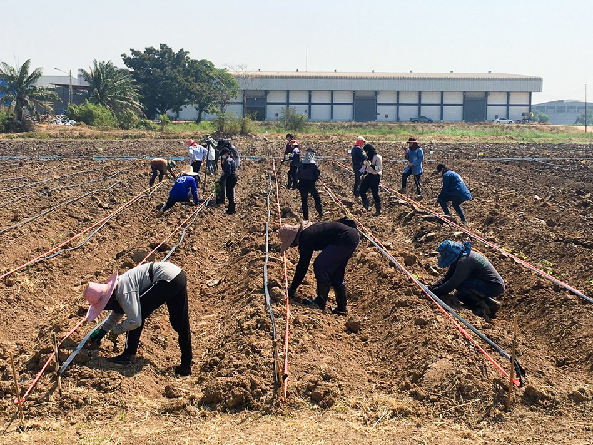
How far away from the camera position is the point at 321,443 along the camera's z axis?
4.67 metres

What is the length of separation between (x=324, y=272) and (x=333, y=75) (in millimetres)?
64713

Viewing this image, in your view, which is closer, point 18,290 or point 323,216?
point 18,290

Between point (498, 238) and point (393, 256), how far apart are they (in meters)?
2.98

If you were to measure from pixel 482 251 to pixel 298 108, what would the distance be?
57.6 meters

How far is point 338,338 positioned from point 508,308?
2498 mm

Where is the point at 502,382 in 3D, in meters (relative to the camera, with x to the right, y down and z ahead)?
(1.71, 1.32, 5.46)

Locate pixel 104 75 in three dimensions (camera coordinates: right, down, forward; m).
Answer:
(-13.27, -10.18, 45.65)

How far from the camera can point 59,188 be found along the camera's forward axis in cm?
1567

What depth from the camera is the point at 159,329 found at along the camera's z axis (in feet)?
23.1

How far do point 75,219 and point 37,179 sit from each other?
16.9 feet

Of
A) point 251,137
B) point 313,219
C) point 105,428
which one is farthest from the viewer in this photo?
point 251,137

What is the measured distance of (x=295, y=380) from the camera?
5500 mm

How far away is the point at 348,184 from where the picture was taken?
747 inches

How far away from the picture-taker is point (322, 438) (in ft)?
15.5

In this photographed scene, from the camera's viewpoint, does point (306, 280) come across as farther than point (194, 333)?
Yes

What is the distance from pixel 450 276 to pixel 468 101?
207 feet

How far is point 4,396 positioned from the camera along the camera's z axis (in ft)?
17.6

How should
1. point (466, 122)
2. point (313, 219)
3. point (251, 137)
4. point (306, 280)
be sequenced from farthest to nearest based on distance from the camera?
point (466, 122) → point (251, 137) → point (313, 219) → point (306, 280)

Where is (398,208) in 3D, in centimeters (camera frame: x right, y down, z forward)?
(217, -29, 1407)

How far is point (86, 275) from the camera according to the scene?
9.67 m

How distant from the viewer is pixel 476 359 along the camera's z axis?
19.1 ft

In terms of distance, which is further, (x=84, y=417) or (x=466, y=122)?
(x=466, y=122)
